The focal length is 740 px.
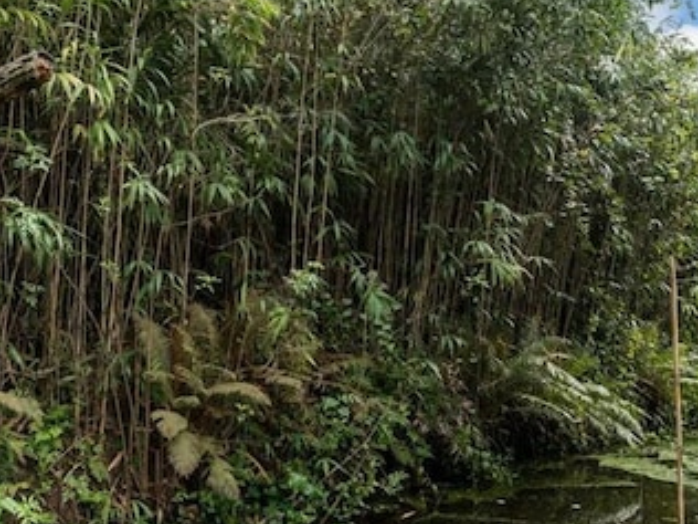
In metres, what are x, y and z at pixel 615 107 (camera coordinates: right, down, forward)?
(1.70, -0.98, 5.10)

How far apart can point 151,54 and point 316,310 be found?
150 cm

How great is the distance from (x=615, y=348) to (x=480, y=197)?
2.13 meters

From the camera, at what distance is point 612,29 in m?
4.58

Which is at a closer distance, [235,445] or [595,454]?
[235,445]

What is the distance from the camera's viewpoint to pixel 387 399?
3714 millimetres

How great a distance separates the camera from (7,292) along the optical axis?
8.52ft

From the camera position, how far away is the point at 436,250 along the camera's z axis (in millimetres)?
4191

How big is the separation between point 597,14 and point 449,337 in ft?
6.09

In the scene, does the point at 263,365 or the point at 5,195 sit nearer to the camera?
the point at 5,195

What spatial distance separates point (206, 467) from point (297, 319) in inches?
31.7

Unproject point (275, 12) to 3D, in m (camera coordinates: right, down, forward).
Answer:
(-0.28, -0.92, 2.84)

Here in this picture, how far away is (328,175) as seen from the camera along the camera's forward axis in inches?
141

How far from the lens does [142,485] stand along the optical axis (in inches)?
114

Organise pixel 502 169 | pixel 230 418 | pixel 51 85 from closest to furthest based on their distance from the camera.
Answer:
1. pixel 51 85
2. pixel 230 418
3. pixel 502 169

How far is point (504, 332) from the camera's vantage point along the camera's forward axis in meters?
4.85

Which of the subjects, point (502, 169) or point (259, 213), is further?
point (502, 169)

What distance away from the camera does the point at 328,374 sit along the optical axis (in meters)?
3.63

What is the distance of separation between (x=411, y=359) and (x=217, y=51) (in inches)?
72.9

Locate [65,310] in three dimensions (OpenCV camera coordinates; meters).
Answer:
(-1.13, 0.19, 2.85)

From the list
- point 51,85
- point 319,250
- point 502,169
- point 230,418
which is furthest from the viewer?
point 502,169

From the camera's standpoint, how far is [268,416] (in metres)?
3.33

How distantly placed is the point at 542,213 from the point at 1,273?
311 cm
